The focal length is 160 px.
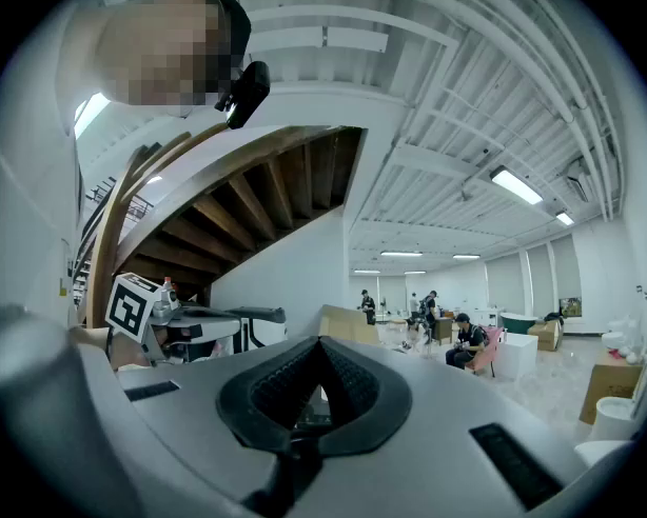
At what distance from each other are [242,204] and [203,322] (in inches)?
44.85

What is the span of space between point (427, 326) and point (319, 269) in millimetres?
2909

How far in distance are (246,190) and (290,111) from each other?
62.0cm

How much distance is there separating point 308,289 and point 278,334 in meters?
0.691

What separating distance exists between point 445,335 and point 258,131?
18.551 ft

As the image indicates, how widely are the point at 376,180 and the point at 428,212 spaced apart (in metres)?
1.481

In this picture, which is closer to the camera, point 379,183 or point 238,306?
point 379,183

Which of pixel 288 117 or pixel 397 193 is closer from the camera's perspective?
pixel 288 117

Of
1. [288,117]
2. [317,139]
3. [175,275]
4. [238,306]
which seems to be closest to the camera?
[288,117]

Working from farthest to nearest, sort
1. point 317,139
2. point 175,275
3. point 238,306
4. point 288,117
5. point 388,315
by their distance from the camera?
1. point 388,315
2. point 238,306
3. point 175,275
4. point 317,139
5. point 288,117

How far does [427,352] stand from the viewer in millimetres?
2978

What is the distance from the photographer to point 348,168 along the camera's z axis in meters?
1.526

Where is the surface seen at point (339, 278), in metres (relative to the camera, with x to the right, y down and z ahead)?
(0.212, 0.255, 2.052)

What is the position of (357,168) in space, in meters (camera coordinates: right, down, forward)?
(0.306, -0.807, 1.296)

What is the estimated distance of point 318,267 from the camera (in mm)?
2023

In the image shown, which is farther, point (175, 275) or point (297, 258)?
point (297, 258)

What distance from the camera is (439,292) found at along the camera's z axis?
16.122 ft

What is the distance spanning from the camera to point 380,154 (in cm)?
110.7

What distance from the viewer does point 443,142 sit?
3.535ft

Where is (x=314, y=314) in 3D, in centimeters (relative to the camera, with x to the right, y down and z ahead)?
(-11.2, 69.1, 192.4)

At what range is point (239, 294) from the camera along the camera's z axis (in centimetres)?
185.4

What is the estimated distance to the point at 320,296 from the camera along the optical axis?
197.6 centimetres

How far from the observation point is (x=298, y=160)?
3.508 ft
